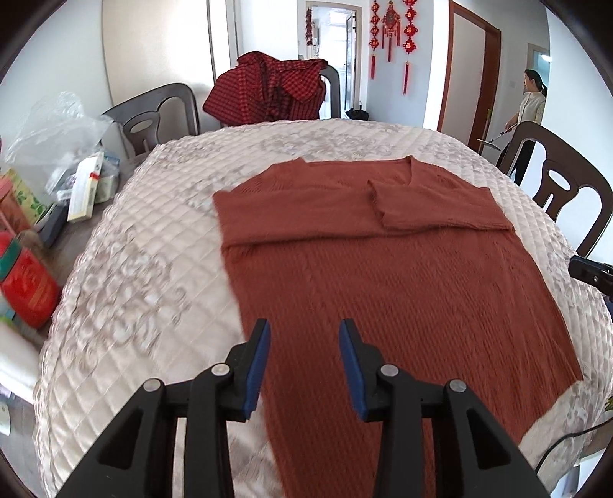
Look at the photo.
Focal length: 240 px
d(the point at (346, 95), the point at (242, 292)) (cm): 407
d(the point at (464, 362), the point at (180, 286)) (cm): 23
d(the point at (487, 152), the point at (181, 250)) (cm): 325
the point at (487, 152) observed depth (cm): 197
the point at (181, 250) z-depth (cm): 22
